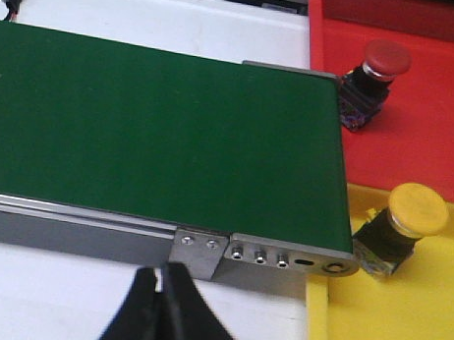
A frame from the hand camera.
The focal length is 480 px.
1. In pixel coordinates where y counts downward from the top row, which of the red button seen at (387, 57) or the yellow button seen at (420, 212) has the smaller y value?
the red button
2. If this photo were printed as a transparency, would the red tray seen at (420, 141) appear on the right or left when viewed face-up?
right
